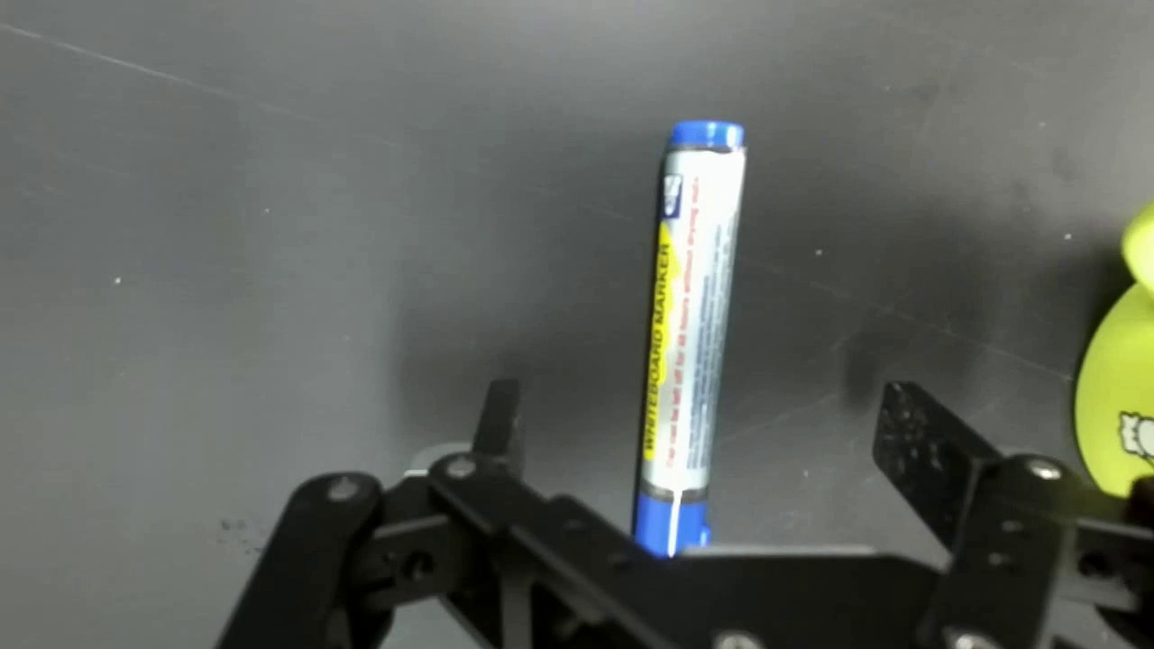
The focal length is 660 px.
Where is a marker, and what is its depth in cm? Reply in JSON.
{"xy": [703, 177], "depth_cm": 15.2}
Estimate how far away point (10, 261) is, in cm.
17.0
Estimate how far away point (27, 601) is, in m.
0.187
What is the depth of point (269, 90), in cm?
16.4
